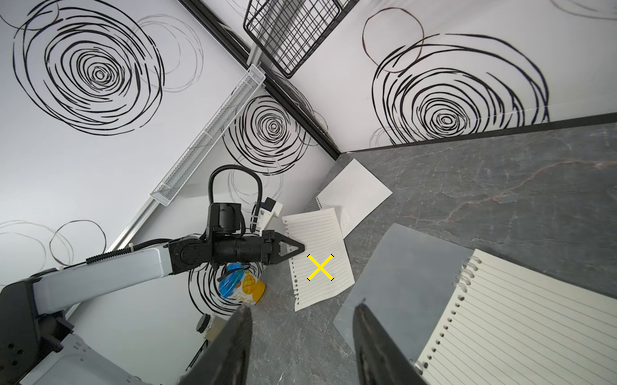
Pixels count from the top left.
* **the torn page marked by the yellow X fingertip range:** 42.5 centimeters
